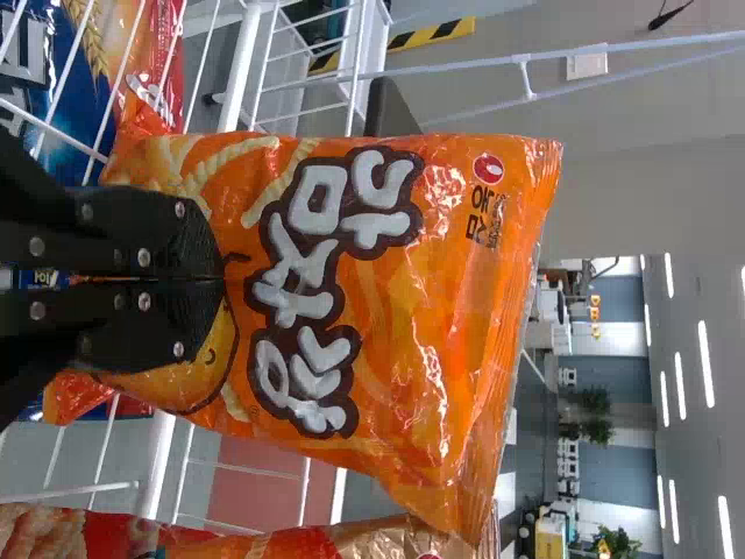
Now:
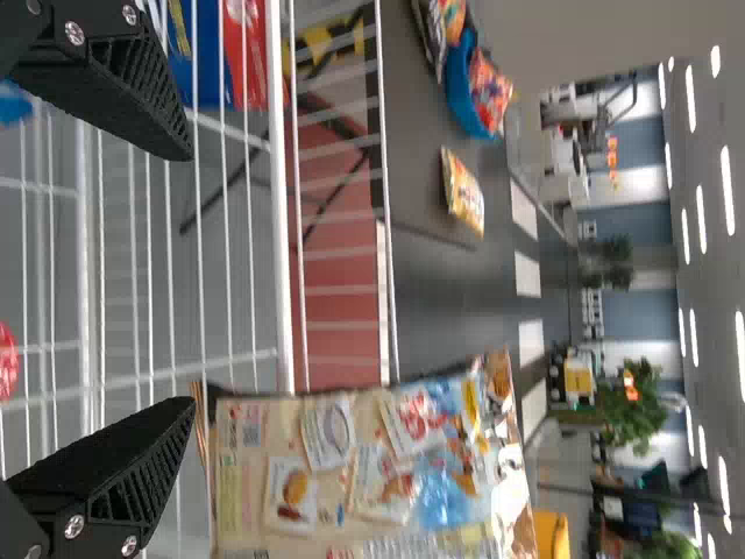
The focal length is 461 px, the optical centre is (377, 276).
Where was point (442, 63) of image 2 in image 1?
hidden
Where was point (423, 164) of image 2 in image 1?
hidden
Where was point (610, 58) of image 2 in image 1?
[601, 244]
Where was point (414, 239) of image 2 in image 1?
hidden
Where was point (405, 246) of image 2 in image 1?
hidden
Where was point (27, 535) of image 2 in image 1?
on the gripper
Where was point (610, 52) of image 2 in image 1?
[601, 239]
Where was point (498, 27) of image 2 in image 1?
hidden
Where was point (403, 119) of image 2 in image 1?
hidden
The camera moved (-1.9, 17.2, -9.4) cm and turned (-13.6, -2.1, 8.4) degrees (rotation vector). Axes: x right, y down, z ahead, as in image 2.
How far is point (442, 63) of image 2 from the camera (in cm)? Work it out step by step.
Same point in image 1: hidden, so can't triangulate
Depth ≈ 127.1 cm
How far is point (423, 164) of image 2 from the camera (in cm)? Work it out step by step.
Same point in image 1: hidden, so can't triangulate
Depth ≈ 116.7 cm
